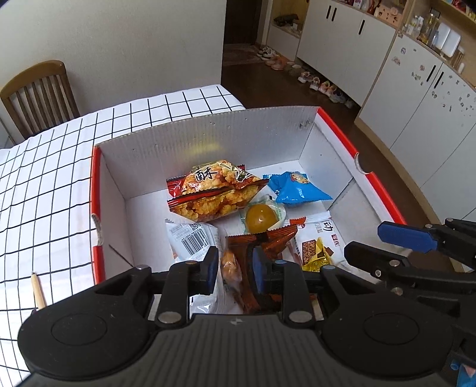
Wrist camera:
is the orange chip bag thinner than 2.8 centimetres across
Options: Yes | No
No
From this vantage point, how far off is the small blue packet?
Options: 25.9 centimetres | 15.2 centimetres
25.9 centimetres
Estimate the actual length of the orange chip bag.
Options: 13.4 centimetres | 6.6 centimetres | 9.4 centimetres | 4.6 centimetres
9.4 centimetres
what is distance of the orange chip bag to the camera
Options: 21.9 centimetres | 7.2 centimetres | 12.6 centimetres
21.9 centimetres
